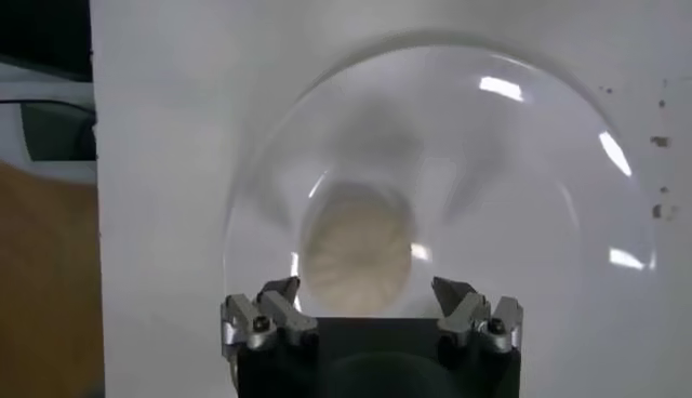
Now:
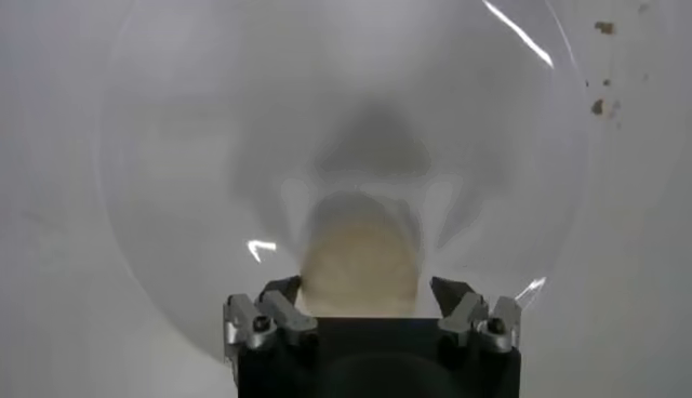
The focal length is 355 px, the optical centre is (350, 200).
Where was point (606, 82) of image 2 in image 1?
[663, 189]
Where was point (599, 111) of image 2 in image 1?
[658, 215]
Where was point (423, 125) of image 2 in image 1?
[498, 233]
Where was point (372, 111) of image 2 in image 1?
[453, 222]
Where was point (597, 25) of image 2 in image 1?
[653, 139]
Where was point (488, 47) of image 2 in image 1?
[555, 163]
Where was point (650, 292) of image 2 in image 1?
out of view
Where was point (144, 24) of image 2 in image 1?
[262, 158]
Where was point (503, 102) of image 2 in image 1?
[569, 210]
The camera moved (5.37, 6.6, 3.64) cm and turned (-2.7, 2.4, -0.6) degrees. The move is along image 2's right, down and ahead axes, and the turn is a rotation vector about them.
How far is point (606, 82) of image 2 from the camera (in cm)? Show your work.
In image 1: (663, 189)
Lens distortion: small
Corrected for the turn = (663, 189) rotated by (2.7, -2.4, 0.6) degrees = (638, 176)
Parallax in y = 176 - 82 = 94 px
Pixels from centre = 176 - 200 = -24 px
Depth = (focal length · move down - pixels from centre · move ahead) / parallax = (355 · 6.6 - (-24) · 3.64) / 94 = (2343 - (-87.36)) / 94 = 2430.36 / 94 = 25.9 cm
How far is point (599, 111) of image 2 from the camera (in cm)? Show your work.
In image 1: (658, 215)
Lens distortion: small
Corrected for the turn = (658, 215) rotated by (2.7, -2.4, 0.6) degrees = (632, 201)
Parallax in y = 201 - 111 = 90 px
Pixels from centre = 201 - 200 = 1 px
Depth = (focal length · move down - pixels from centre · move ahead) / parallax = (355 · 6.6 - 1 · 3.64) / 90 = (2343 - 3.64) / 90 = 2339.36 / 90 = 26.0 cm
